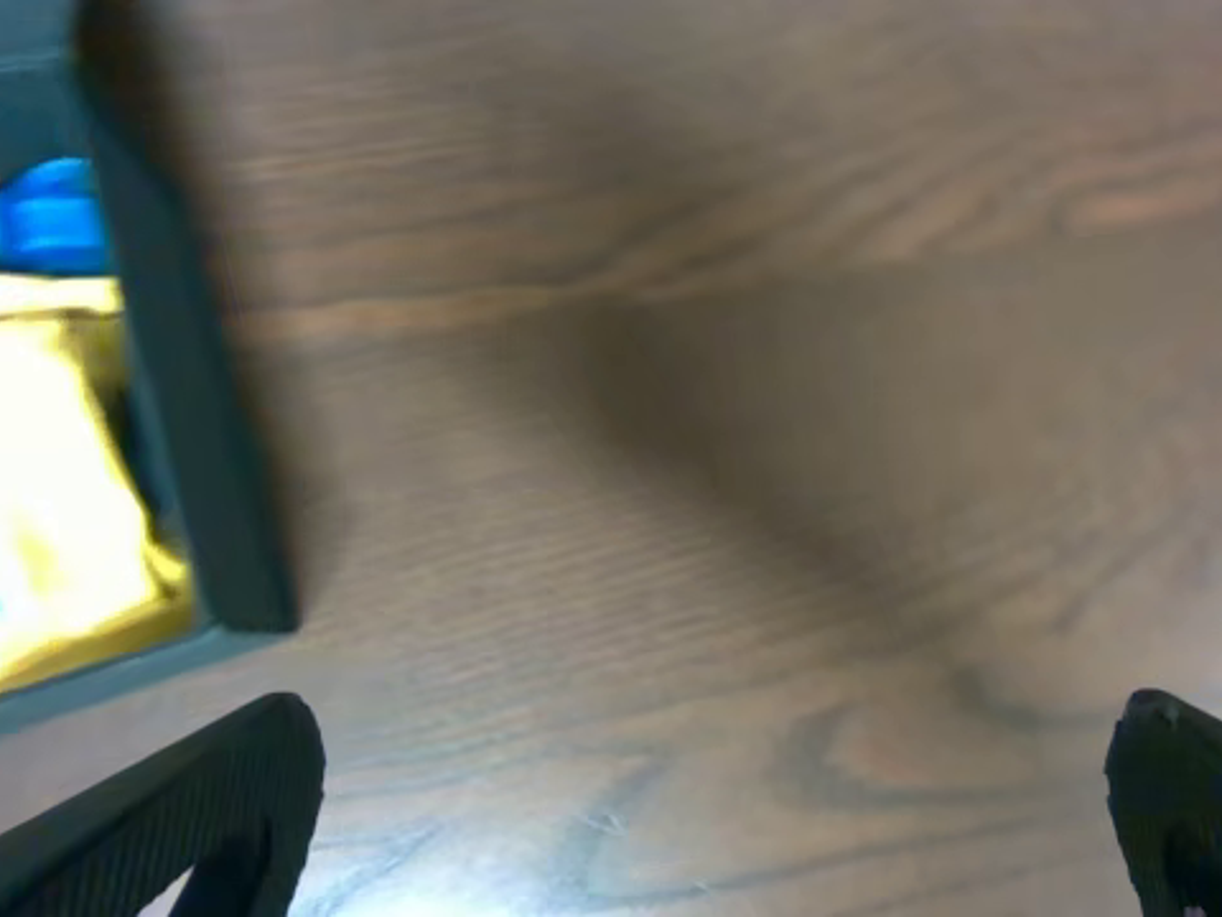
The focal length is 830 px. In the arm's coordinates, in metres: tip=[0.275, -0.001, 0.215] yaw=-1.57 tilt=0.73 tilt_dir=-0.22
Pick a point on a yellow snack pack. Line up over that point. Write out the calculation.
Yellow snack pack: at (11, 378)
Where the gripper would land: (592, 711)
Error right in the image ≈ -0.168 m
Error up in the image ≈ 0.089 m
Image right, in the arm's axes = (cos(yaw), sin(yaw)) = (cos(-1.57), sin(-1.57)) = (0.001, -1.000)
Image up, in the arm's axes = (-sin(yaw), cos(yaw)) = (1.000, 0.001)
Move = error right · image right + error up · image up = -0.168 · (0.001, -1.000) + 0.089 · (1.000, 0.001) = (0.089, 0.168) m
New position = tip + move = (0.275, -0.001) + (0.089, 0.168) = (0.364, 0.167) m
Length of the move = √(0.089² + 0.168²) = 0.190 m
Lined up already (within 0.02 m)? 0.190 ≥ 0.02, so no
